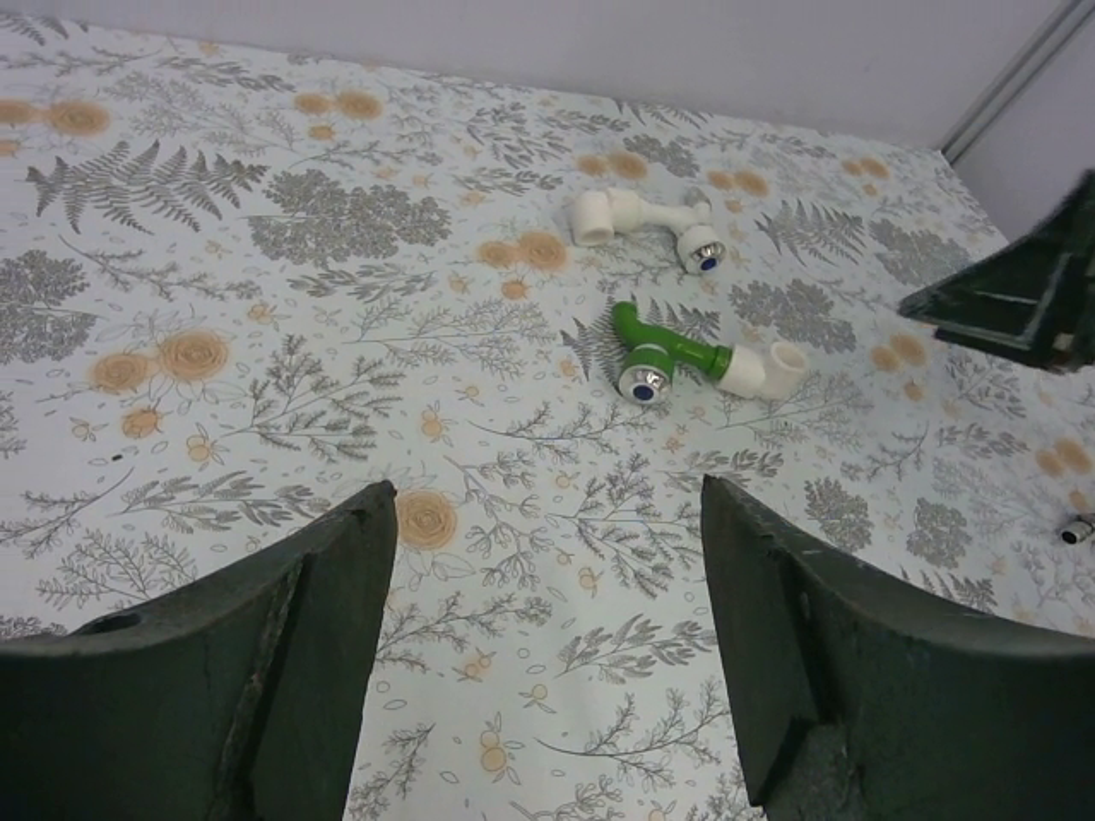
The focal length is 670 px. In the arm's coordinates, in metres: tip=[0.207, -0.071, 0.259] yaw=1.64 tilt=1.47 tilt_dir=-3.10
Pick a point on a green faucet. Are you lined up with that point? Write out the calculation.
Green faucet: at (659, 349)
Spot straight below the gripper: (419, 715)
Gap right in the picture ≈ 0.144 m
Gap up in the picture ≈ 0.252 m
Picture right, in the arm's axes = (cos(yaw), sin(yaw)) = (cos(1.64), sin(1.64)) = (-0.069, 0.998)
Picture up, in the arm's axes = (-sin(yaw), cos(yaw)) = (-0.998, -0.069)
Move = gap right * picture right + gap up * picture up = 0.144 * (-0.069, 0.998) + 0.252 * (-0.998, -0.069) = (-0.261, 0.126) m
Goal = tip + move = (0.207, -0.071) + (-0.261, 0.126) = (-0.054, 0.055) m
Length of the move = sqrt((-0.261)^2 + 0.126^2) = 0.290 m
Lined up (within 0.02 m)? 0.290 >= 0.02, so no
